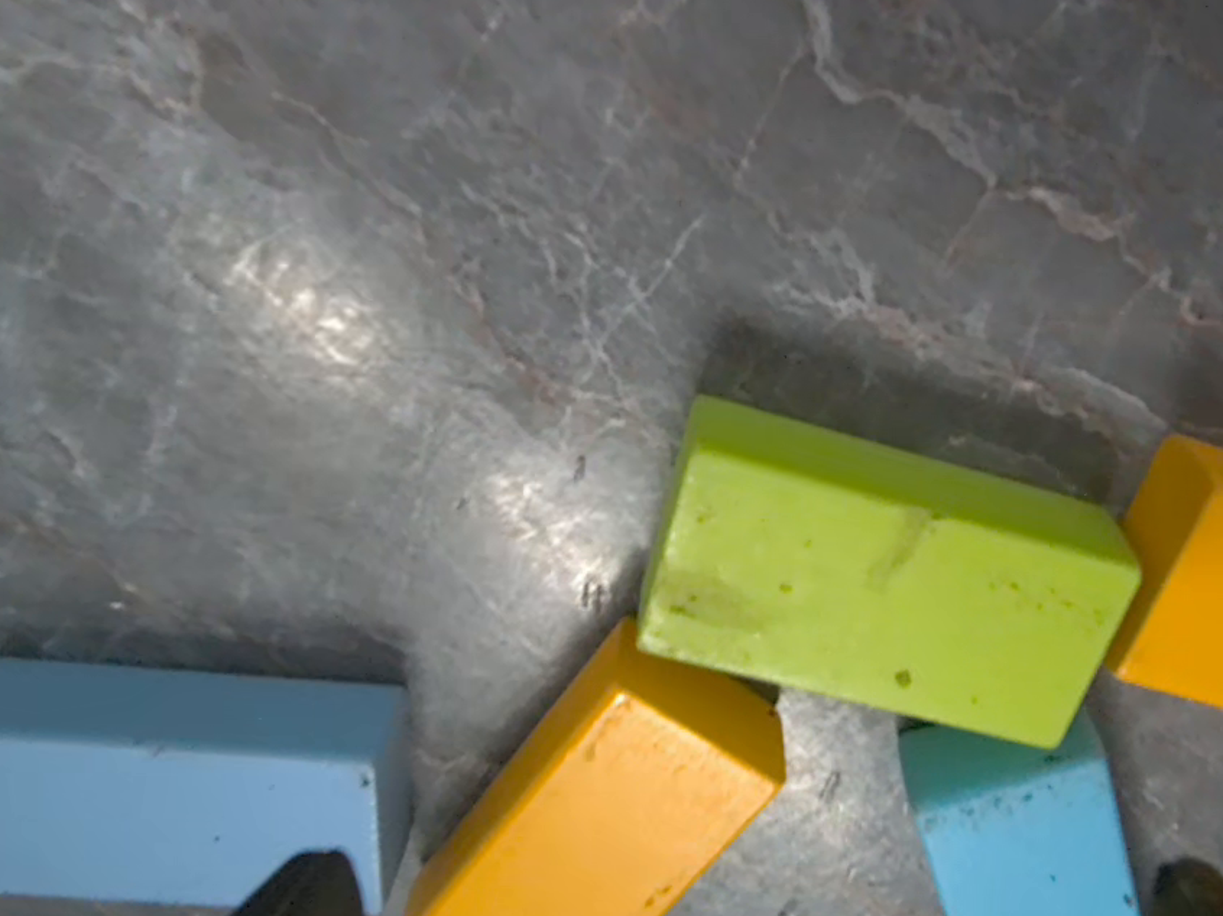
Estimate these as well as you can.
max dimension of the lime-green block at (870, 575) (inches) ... 2.4
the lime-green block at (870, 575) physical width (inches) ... 1.2
